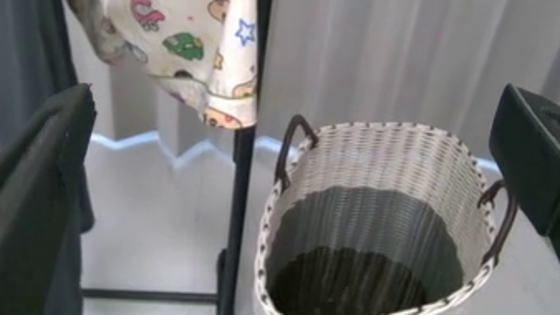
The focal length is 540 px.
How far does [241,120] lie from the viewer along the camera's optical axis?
59.7 centimetres

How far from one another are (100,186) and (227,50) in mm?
951

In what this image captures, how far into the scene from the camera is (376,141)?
3.293ft

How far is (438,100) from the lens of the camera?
5.085 feet

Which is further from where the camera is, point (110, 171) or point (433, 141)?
point (110, 171)

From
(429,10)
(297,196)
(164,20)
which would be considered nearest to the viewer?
(164,20)

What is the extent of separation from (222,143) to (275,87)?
0.746 feet

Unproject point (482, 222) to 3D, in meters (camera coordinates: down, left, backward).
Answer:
(0.095, -0.301, -0.818)

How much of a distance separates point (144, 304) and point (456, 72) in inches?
39.71

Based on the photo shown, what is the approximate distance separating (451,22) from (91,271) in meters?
1.07

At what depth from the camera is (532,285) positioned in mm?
1342

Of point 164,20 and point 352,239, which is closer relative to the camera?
point 164,20

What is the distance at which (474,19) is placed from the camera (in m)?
1.39

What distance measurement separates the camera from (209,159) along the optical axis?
5.034ft

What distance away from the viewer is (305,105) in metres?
1.53

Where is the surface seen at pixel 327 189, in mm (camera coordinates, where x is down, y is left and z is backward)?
(58, -88, -1027)

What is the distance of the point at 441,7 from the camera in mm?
1357

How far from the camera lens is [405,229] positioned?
1.10 m

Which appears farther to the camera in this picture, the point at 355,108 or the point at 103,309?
the point at 355,108

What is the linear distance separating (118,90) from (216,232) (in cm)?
47.8

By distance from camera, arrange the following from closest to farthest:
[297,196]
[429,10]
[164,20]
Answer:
[164,20] → [297,196] → [429,10]

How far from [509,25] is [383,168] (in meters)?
0.66

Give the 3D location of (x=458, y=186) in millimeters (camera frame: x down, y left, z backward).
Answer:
(49, -317, -975)
